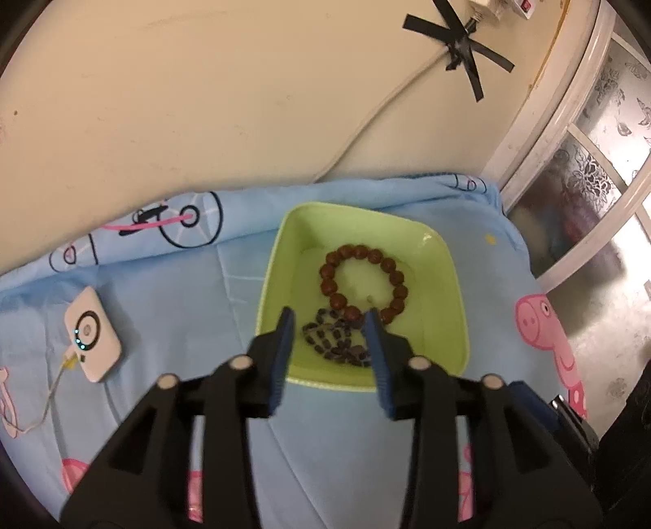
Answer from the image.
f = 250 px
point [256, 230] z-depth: 0.261 m
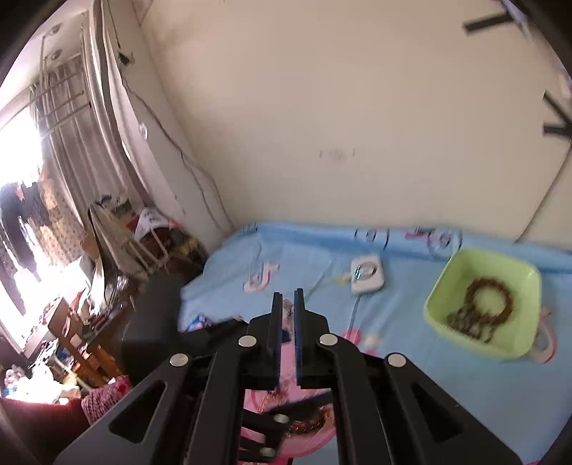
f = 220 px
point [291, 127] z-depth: 0.431 m
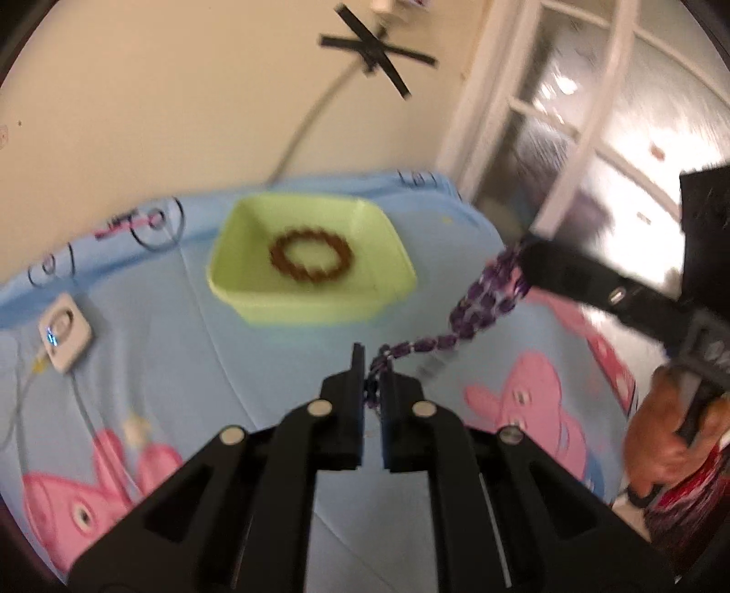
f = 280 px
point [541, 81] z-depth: 0.358 m
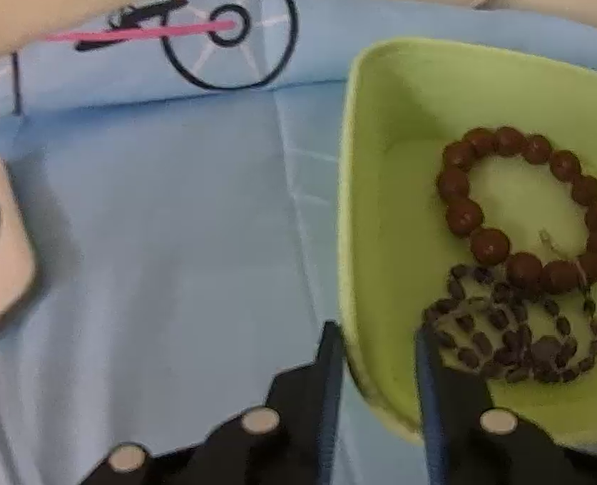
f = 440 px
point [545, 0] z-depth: 0.231 m
